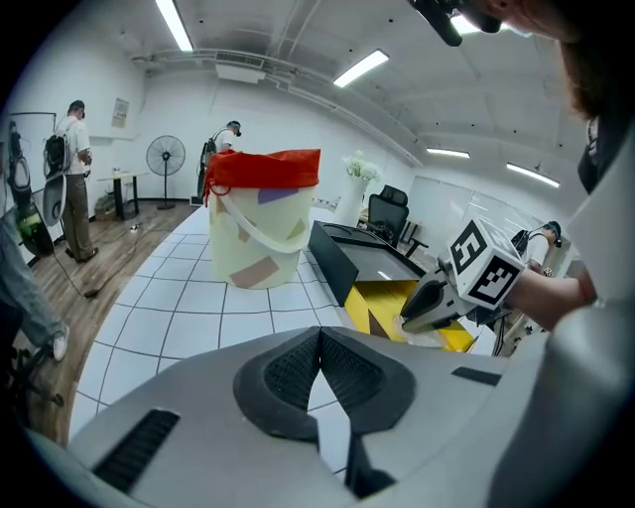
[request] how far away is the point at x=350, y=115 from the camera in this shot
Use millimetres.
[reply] 2761 millimetres.
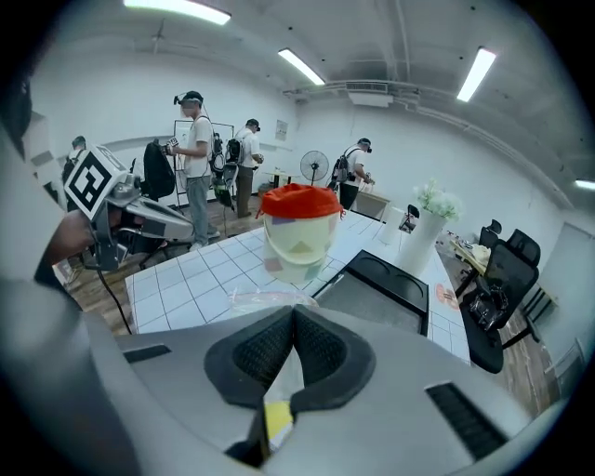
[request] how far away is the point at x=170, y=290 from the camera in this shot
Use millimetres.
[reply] 243 millimetres.
